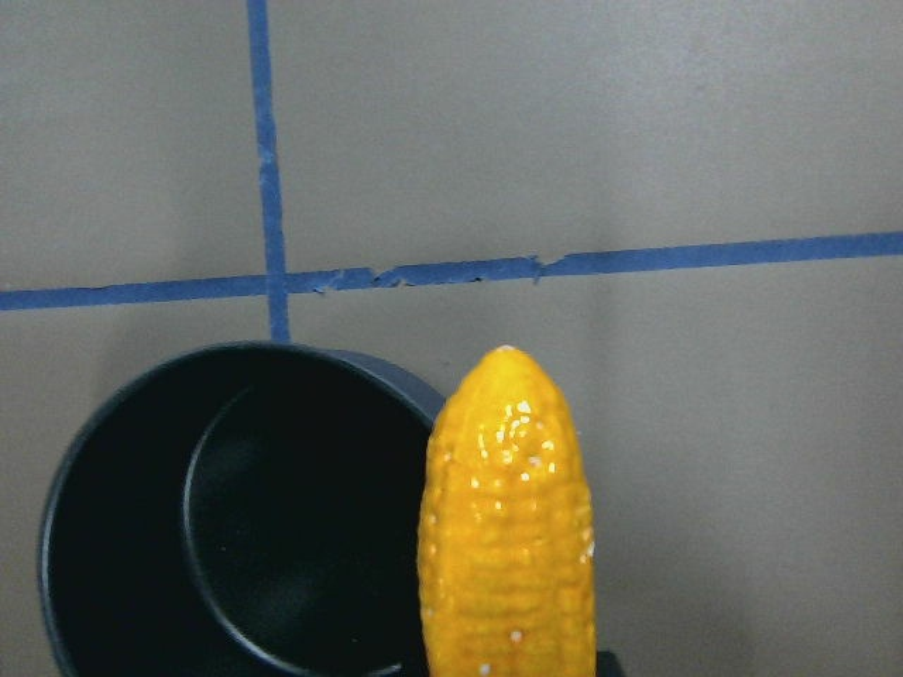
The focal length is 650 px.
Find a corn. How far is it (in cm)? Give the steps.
Position in the image: (505, 508)
Edges: (421, 513), (590, 510)
Size in pixels = sqrt((590 - 421)**2 + (513 - 510)**2) = 169 px
True size ~ 3.7 cm
Distance from the camera = focal length * true size / size in pixels = 650 * 3.7 / 169 = 14.2 cm
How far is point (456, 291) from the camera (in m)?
0.312
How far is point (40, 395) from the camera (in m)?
0.340
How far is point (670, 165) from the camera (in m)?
0.298
